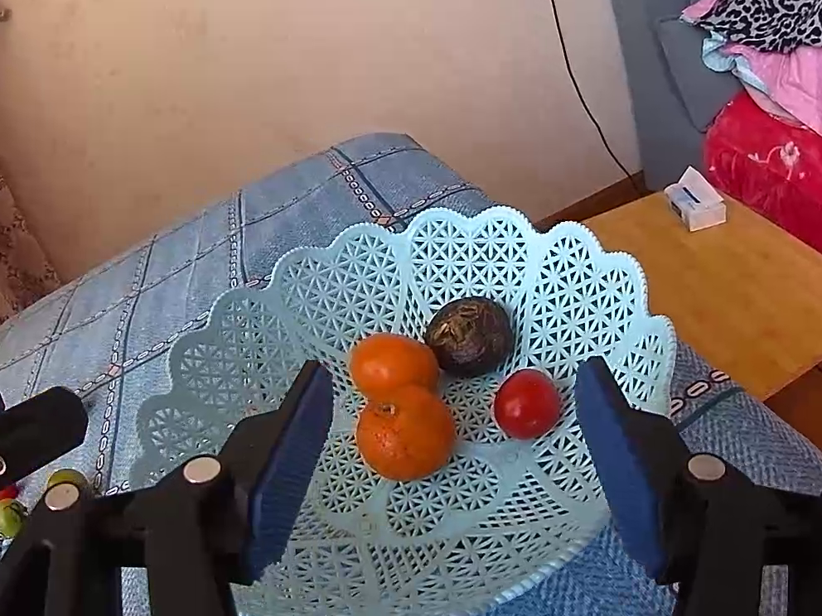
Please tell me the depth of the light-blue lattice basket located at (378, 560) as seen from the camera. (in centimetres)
15.7 centimetres

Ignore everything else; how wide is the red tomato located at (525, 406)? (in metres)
0.027 metres

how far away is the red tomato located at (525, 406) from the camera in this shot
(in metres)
0.187 metres

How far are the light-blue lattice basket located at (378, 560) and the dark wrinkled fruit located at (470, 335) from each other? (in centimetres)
10.6 centimetres

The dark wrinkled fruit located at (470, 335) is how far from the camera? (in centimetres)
22.6 centimetres

